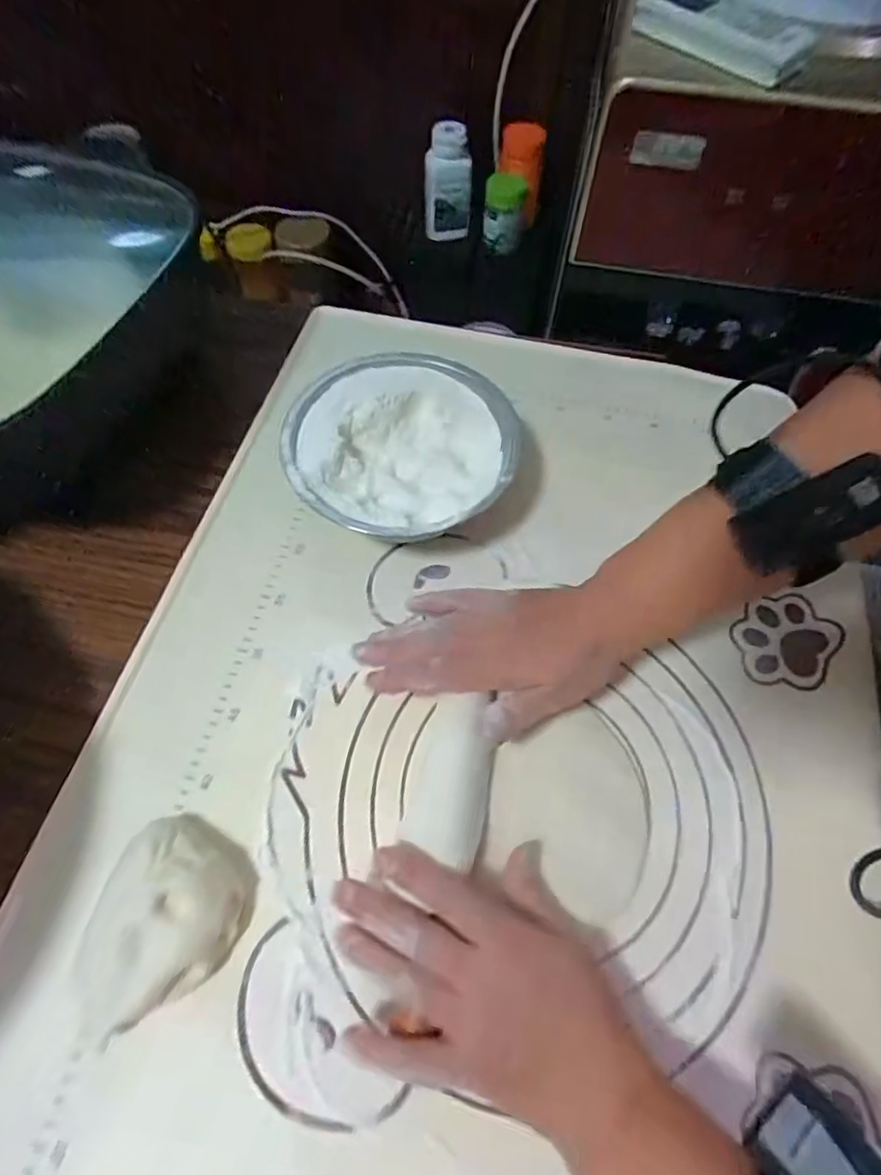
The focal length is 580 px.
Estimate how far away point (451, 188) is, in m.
0.677
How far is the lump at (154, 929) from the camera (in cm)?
30.8
